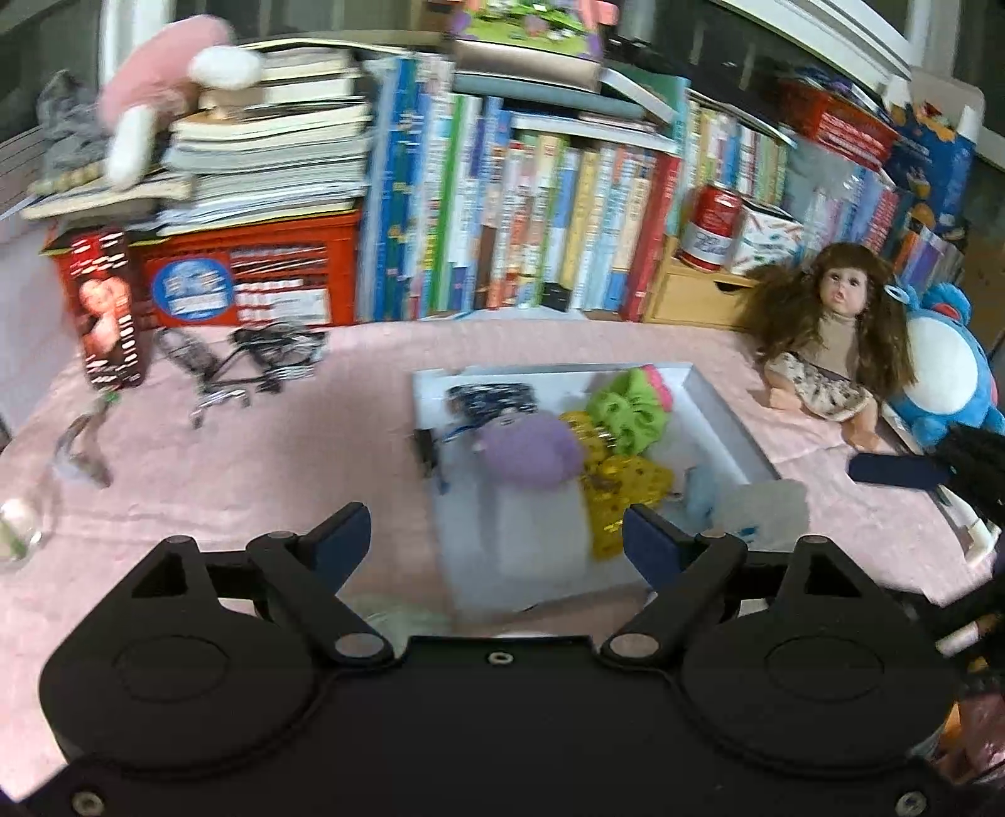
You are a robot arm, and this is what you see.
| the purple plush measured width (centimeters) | 7.0 |
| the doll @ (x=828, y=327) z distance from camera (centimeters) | 48.9 |
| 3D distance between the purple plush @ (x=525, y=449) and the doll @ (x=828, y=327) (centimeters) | 46.3 |
